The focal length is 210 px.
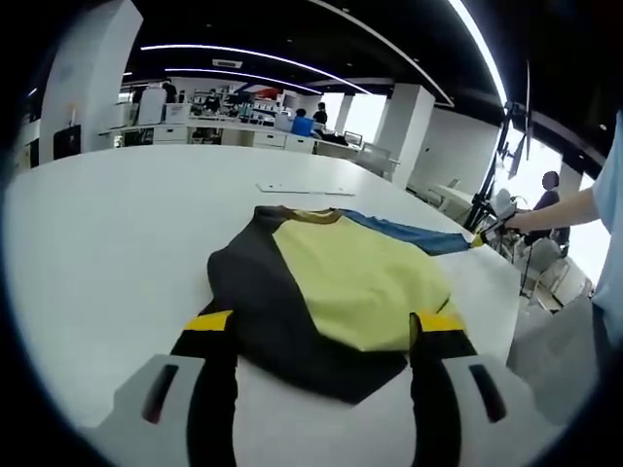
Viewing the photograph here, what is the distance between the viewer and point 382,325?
0.635 feet

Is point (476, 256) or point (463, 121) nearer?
point (476, 256)

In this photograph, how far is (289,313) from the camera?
0.181 metres

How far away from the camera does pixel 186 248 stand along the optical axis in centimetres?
23.8

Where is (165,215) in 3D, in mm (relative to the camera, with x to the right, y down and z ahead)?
(-273, -24, 286)

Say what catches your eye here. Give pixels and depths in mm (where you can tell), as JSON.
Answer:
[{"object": "thin flat white sheet", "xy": [304, 190], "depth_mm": 536}, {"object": "blue sleeve", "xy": [409, 232], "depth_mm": 467}, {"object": "dark grey sleeve", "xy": [258, 292], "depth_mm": 187}, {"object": "white table", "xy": [107, 233]}]

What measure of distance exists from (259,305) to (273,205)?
0.276 m

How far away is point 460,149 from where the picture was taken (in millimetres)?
3646

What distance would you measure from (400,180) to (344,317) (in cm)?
452.8

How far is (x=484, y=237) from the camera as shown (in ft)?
1.430

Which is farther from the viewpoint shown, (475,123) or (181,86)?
(181,86)

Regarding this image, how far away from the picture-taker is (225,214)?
339mm

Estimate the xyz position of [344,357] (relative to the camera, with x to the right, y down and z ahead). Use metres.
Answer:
(0.021, 0.117, 0.159)

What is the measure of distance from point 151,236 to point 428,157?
531.3cm

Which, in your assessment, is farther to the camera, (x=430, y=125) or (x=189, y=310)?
(x=430, y=125)

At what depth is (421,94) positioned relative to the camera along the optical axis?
10.578 ft

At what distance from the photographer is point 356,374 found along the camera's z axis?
0.147 m

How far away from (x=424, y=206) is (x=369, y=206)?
0.351 m
